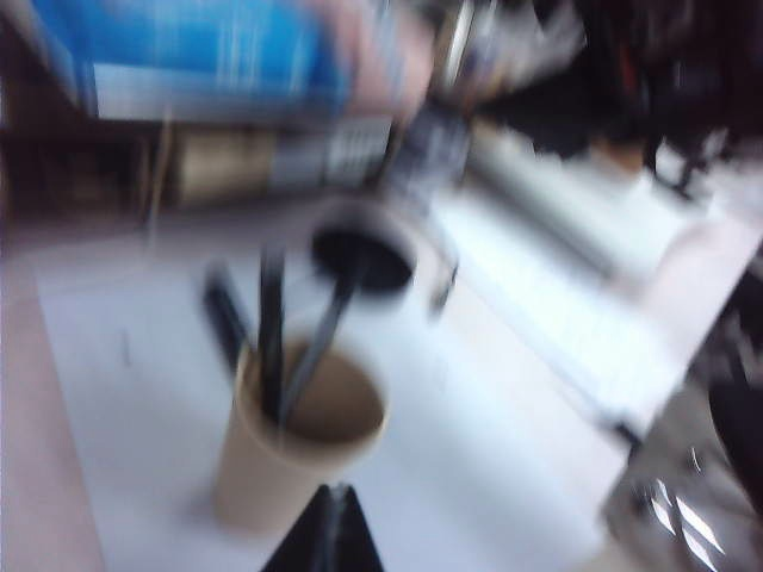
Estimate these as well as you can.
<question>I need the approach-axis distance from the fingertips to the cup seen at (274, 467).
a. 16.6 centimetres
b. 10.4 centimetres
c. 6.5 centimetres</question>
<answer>b. 10.4 centimetres</answer>
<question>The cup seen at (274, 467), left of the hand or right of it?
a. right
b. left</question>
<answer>b. left</answer>
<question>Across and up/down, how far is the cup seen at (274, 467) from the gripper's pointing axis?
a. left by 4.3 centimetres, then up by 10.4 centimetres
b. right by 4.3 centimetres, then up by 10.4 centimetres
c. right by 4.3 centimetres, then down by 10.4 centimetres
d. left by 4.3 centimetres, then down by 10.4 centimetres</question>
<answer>d. left by 4.3 centimetres, then down by 10.4 centimetres</answer>
